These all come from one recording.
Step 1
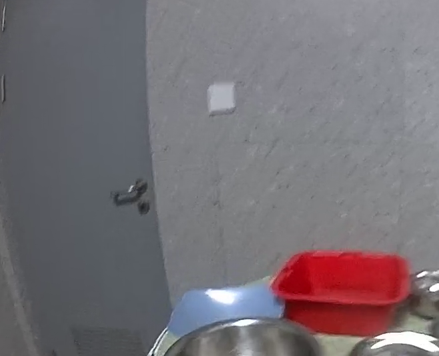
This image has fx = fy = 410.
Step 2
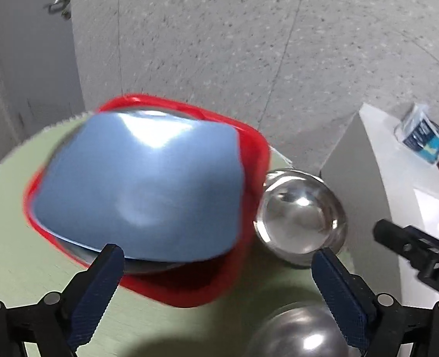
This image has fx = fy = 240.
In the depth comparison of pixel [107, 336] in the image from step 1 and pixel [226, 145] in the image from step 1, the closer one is pixel [226, 145] in the image from step 1.
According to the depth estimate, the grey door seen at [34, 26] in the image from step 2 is 0.64 m from the camera.
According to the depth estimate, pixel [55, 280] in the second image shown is 0.23 m from the camera.
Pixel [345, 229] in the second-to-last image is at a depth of 1.46 m.
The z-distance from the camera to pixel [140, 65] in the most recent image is 0.78 m.
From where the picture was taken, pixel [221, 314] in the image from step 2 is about 0.25 m away.
